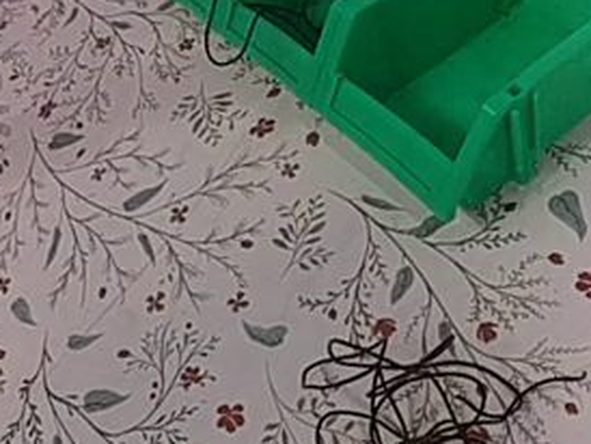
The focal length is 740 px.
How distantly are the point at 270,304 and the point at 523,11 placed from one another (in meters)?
0.26

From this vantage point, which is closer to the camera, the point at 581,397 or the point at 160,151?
the point at 581,397

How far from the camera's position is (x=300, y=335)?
39.0cm

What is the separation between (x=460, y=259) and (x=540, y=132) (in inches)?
3.16

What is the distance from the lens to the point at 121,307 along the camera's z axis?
0.44 metres

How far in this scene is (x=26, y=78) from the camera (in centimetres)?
61.9

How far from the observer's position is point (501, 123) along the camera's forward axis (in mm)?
349

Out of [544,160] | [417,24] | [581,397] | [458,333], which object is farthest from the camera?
[417,24]

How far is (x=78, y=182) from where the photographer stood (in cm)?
51.7

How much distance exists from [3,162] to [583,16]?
44.1 centimetres

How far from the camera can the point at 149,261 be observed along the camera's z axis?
0.45 metres

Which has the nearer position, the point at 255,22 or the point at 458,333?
the point at 458,333

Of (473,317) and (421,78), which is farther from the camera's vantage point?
(421,78)

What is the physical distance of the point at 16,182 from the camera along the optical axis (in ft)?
1.78

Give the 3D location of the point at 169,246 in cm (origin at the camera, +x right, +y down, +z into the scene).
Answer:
(-7.8, 1.5, 45.5)

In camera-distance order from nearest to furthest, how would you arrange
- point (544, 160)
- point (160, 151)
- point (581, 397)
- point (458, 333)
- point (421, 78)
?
point (581, 397) < point (458, 333) < point (544, 160) < point (421, 78) < point (160, 151)

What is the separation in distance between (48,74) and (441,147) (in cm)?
36.1

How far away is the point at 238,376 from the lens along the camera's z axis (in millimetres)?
388

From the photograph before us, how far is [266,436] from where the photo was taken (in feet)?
1.19

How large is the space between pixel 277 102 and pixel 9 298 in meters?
0.23

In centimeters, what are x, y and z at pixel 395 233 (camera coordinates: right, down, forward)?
(5.6, 0.6, 40.7)

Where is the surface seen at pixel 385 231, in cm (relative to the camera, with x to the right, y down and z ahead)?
(5.0, 0.5, 41.0)

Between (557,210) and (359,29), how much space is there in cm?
15.0
